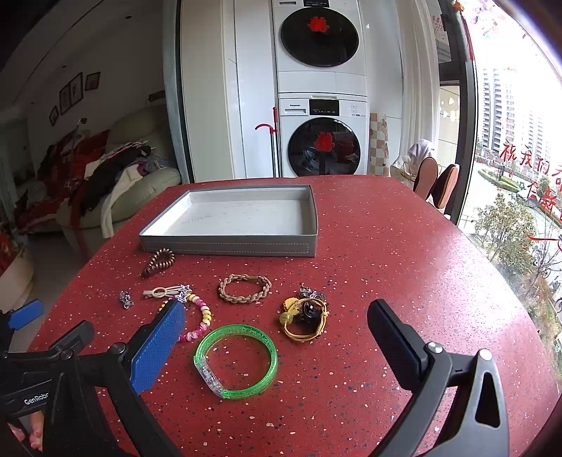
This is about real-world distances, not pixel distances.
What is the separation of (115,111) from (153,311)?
2685mm

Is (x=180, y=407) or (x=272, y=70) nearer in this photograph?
(x=180, y=407)

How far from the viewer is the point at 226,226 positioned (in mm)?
382

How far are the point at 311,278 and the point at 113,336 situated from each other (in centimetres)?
26.0

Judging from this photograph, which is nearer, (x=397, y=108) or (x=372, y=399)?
(x=372, y=399)

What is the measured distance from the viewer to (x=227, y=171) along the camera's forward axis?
1191 mm

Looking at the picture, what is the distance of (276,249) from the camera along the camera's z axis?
0.973 ft

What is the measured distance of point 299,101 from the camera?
116.5 centimetres

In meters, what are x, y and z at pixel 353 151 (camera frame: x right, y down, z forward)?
(0.530, -0.598, 1.302)

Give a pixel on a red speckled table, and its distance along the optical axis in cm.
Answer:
(403, 266), 26.6 cm

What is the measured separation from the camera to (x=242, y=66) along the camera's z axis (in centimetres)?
108.4

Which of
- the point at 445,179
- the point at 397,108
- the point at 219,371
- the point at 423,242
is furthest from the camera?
the point at 397,108

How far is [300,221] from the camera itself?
0.386 metres

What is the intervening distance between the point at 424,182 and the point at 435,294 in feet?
2.847

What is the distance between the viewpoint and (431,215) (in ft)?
1.274

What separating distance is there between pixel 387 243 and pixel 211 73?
118.5 centimetres

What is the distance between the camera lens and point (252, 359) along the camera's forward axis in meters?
0.177

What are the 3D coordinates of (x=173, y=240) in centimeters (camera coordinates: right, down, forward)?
(-15.3, 0.0, 30.3)
